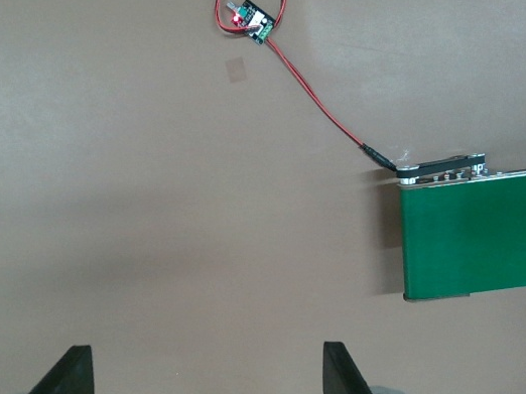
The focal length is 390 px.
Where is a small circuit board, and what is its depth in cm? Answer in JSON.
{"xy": [248, 14], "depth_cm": 49.7}
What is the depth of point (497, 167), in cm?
54.0
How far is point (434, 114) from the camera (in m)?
0.527
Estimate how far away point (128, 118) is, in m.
0.538
